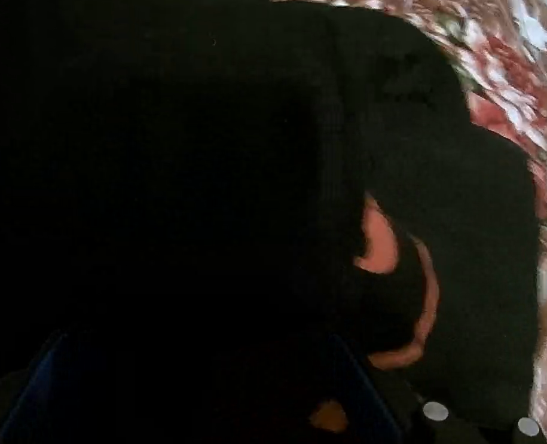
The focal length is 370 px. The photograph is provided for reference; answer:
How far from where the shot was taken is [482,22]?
1.287 ft

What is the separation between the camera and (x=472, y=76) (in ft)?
1.133

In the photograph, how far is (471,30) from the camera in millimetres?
382

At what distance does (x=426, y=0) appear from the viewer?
0.370m

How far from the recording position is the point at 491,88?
0.357m
